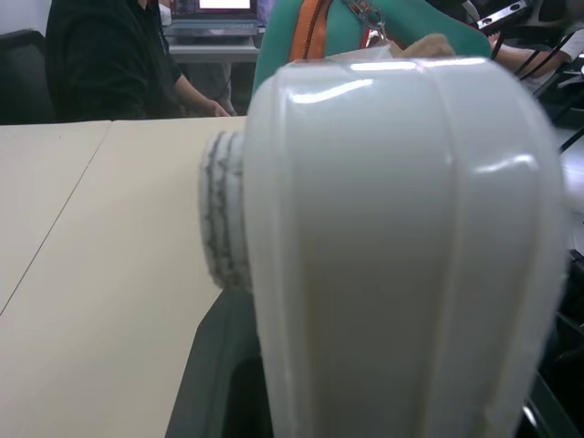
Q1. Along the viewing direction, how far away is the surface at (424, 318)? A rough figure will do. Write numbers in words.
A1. Six centimetres

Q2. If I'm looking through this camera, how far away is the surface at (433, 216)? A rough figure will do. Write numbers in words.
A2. Five centimetres

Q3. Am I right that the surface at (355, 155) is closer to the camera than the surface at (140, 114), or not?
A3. Yes

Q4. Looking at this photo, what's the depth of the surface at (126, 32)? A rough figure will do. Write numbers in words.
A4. Eighty-one centimetres

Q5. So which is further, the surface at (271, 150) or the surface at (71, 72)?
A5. The surface at (71, 72)

